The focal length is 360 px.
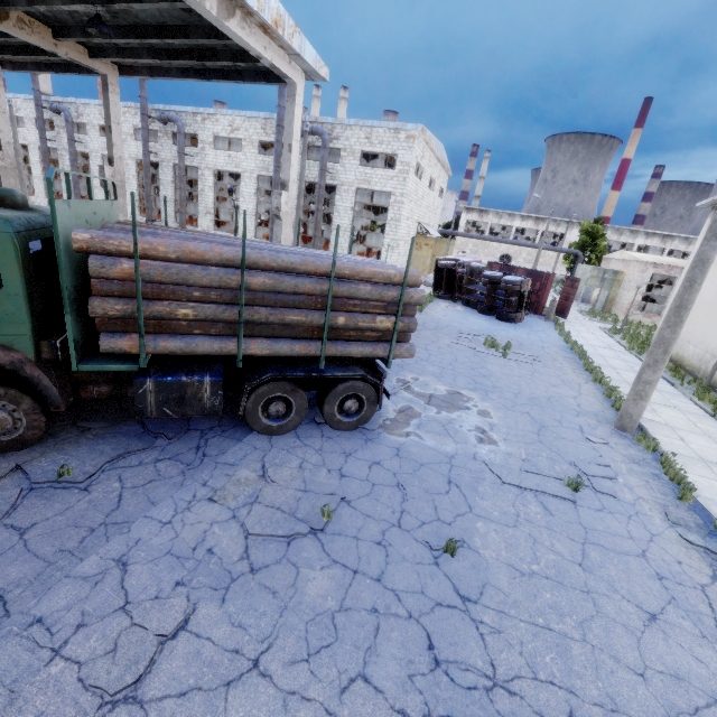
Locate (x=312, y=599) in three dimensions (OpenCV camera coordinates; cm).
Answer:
(-56, 293, 435)

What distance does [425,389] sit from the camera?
1081cm

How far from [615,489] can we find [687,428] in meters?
5.99

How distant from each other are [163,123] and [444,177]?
91.0 feet

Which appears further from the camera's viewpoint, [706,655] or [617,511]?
[617,511]

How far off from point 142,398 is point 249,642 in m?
4.03

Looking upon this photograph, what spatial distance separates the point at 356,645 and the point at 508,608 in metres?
2.06

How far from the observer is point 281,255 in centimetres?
593

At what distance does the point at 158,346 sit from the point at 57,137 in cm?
4669

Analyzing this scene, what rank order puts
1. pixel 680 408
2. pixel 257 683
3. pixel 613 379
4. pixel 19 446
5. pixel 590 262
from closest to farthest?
pixel 257 683, pixel 19 446, pixel 680 408, pixel 613 379, pixel 590 262

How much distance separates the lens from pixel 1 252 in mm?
4809

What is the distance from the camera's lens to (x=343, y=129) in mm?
26797

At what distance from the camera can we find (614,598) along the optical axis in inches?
197

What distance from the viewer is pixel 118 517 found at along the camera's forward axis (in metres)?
5.03

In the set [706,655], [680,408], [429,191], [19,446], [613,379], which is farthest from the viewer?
[429,191]

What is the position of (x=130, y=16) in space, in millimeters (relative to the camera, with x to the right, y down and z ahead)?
(-5599, -8406, 8805)

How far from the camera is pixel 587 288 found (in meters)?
38.4

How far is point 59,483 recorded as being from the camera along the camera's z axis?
539 centimetres

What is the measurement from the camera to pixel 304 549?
499 cm

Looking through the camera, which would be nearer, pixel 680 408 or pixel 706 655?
pixel 706 655

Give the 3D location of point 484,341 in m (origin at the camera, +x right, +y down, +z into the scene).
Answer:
(5.76, -0.79, 16.38)

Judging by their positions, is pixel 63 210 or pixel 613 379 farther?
pixel 613 379

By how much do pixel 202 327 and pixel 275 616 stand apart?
431 centimetres
